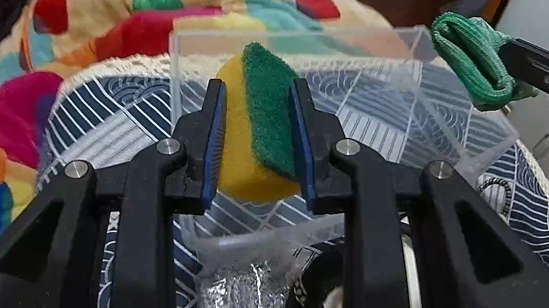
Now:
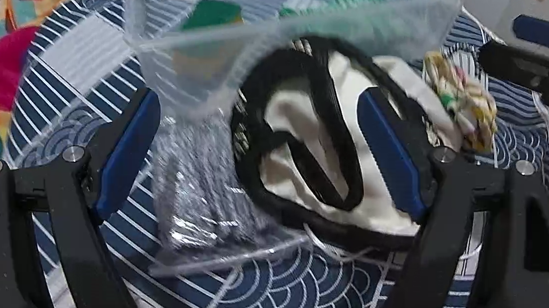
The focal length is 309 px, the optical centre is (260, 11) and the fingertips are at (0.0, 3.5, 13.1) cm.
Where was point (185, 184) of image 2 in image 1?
out of view
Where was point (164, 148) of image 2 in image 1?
[208, 288]
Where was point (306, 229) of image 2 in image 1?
out of view
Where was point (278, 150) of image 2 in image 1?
out of view
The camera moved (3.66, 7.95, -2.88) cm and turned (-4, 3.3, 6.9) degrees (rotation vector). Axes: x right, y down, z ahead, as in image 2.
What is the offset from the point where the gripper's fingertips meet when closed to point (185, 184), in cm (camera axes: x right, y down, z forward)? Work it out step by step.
Match in image 1: out of view, so can't triangulate
Depth by eye ≈ 12.9 cm
Right of the camera ≈ -3.6 cm
Down from the camera ≈ 8.3 cm
From the fingertips = (right, down, depth) - fingertips = (-3.6, 8.3, 12.9) - (0.0, 3.5, 13.1) = (-3.6, 4.8, -0.2) cm
Between the fingers? no
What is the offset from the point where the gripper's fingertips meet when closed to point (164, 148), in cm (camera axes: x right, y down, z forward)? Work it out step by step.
Match in image 1: (208, 288)
Lens distortion: too large to triangulate
Depth by eye ≈ 15.0 cm
Right of the camera ≈ -5.2 cm
Down from the camera ≈ 7.5 cm
From the fingertips = (right, down, depth) - fingertips = (-5.2, 7.5, 15.0) - (0.0, 3.5, 13.1) = (-5.2, 4.0, 1.9) cm
Between the fingers? no
